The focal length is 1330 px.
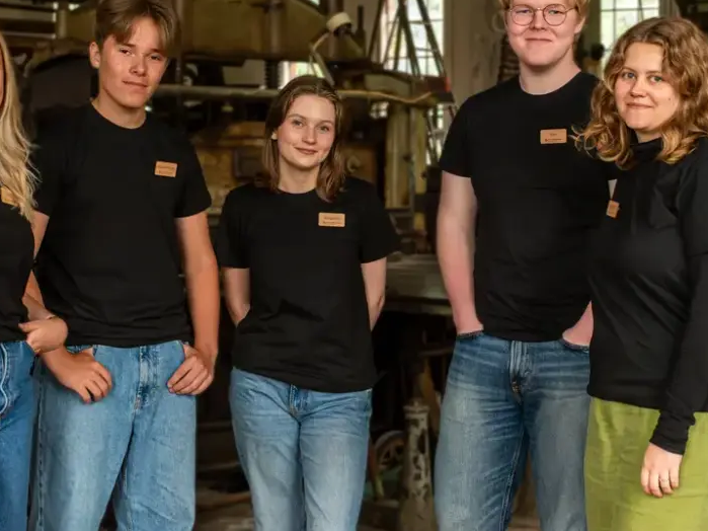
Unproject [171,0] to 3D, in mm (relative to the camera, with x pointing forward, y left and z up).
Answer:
(6570, 911, 1325)

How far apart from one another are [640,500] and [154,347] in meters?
0.95

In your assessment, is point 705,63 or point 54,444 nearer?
point 705,63

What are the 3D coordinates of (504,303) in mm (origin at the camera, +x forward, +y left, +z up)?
(2407, -271, -68)

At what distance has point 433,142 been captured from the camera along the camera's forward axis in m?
10.2

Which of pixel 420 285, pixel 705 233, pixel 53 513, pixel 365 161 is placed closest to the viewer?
pixel 705 233

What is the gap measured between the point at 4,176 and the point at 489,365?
923 millimetres

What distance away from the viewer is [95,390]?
7.86 feet

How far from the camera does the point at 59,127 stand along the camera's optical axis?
2.47m

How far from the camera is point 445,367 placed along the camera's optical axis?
17.8 ft

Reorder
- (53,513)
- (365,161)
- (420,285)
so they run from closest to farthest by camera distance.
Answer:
(53,513), (420,285), (365,161)

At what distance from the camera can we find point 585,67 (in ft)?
20.3

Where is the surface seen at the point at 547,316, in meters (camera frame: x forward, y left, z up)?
(2.38, -0.34, -0.09)

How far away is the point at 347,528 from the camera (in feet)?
8.38

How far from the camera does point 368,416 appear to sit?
8.64 feet

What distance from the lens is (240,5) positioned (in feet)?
22.5

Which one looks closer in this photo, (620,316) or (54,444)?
(620,316)

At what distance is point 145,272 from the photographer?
8.09 feet

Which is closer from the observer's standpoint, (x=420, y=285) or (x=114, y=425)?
(x=114, y=425)

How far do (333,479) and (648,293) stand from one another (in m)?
0.80

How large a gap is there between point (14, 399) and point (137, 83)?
0.64 meters

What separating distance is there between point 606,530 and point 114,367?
0.93m

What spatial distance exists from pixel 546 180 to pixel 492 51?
9963 mm
